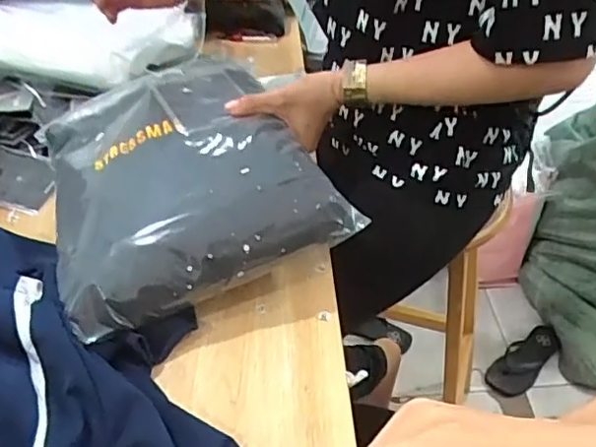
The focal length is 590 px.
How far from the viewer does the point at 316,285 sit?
578mm

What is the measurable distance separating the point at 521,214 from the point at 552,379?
399 millimetres

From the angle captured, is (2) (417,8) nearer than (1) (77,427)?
No

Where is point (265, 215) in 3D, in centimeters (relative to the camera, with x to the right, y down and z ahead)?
(-2.8, -0.7, 51.6)

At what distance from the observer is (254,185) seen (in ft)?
1.714

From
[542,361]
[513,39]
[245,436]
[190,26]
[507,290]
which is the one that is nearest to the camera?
[245,436]

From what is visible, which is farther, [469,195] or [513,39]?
[469,195]

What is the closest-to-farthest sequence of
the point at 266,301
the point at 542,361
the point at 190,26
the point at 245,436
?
the point at 245,436
the point at 266,301
the point at 190,26
the point at 542,361

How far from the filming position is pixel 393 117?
2.102 feet

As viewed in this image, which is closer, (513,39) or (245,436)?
(245,436)

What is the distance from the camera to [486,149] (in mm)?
645

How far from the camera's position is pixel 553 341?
1.398 m

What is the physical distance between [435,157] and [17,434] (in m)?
0.464

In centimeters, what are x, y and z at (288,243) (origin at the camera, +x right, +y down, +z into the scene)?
(-0.9, 1.8, 52.1)

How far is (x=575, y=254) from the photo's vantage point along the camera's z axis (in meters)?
1.413

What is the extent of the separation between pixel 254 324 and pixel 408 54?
312mm

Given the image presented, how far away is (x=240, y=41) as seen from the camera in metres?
0.966

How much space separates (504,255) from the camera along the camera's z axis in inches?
60.38

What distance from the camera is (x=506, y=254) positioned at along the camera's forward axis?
1.533 meters

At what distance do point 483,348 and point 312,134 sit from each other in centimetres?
97.0

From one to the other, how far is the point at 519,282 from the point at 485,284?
9.7 cm

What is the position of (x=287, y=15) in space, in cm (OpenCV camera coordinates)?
(-1.9, -36.5, 103.8)

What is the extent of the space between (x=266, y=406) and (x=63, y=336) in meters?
0.169
